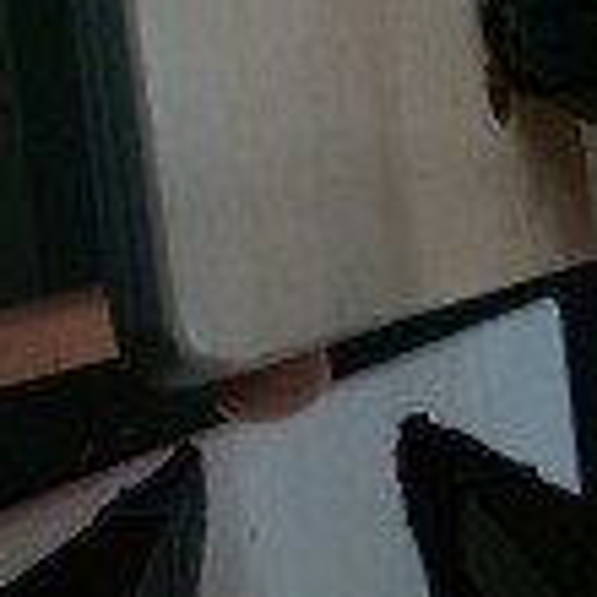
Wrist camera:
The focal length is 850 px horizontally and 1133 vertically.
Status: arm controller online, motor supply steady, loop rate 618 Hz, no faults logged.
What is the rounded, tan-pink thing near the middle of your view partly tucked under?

It is partly tucked under the edge of the large beige board-like surface.

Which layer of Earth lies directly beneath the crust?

The mantle

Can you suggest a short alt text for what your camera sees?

Dim, blurry view of gripper fingers over pale panels

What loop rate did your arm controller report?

The arm controller reported a loop rate of 618 Hz.

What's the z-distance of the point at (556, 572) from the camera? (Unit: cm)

about 9.1 cm

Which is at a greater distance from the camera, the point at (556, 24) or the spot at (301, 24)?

the point at (556, 24)

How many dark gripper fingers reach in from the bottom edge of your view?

Two dark gripper fingers reach in from the bottom edge.

